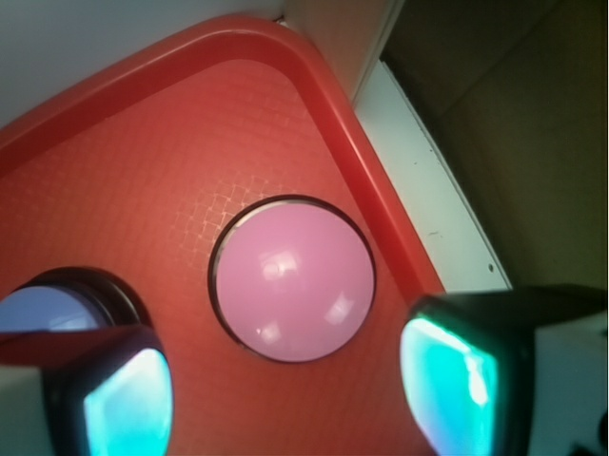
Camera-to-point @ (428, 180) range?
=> Roughly 18.2 centimetres
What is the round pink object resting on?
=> The round pink object is resting on the red tray.
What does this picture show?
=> A robot's or hand-held gripper's fingertips, glowing blue-green, reach over a red tray holding a round pink object with a dark rim and a partly hidden bluish one.
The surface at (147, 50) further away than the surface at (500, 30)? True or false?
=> True
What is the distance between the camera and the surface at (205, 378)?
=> Roughly 16.8 centimetres
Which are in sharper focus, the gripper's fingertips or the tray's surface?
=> The tray's surface.
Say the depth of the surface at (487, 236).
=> Roughly 18.2 centimetres
